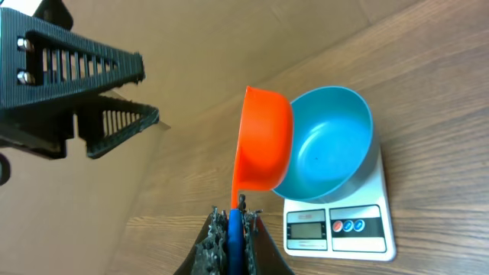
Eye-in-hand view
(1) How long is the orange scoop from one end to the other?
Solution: 5.3cm
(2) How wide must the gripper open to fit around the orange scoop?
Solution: 2.7cm
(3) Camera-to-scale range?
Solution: 32.8cm
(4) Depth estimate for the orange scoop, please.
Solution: 12.4cm
